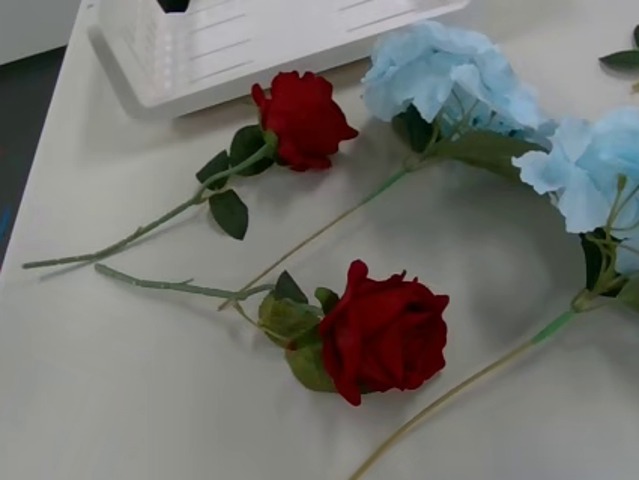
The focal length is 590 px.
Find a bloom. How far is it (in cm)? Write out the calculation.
Position in the image: (432, 65)
Edges: (372, 67), (518, 81)
Apparent size = √((518 - 372)² + (81 - 67)²) = 147 px
Physical size ≈ 9.8 cm
Distance = focal length · physical size / apparent size = 590 · 9.8 / 147 = 39.3 cm
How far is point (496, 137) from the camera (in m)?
0.39
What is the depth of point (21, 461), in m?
0.42
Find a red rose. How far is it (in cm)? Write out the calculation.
Position in the image: (305, 122)
Edges: (279, 73), (329, 166)
Apparent size = √((329 - 279)² + (166 - 73)²) = 106 px
Physical size ≈ 9.0 cm
Distance = focal length · physical size / apparent size = 590 · 9.0 / 106 = 50.1 cm
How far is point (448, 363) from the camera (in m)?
0.38
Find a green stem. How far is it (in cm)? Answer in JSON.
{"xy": [101, 268], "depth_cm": 51.2}
